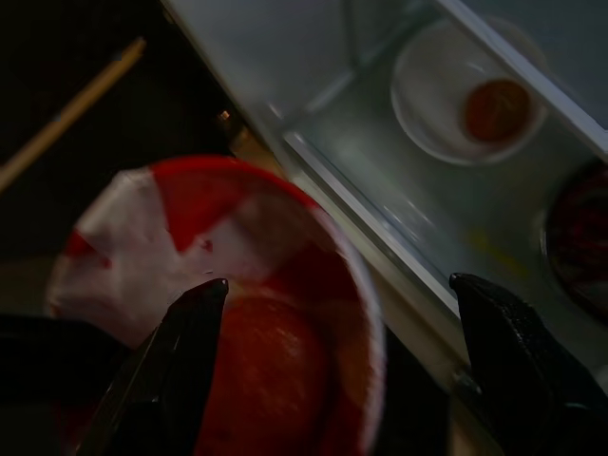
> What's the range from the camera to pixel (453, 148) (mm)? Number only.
368
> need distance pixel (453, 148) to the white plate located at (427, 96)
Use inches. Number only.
2.3
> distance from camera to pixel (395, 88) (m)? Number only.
0.375
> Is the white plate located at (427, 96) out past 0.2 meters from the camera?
Yes.
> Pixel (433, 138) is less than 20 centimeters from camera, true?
No.
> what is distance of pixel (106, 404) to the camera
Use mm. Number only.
67
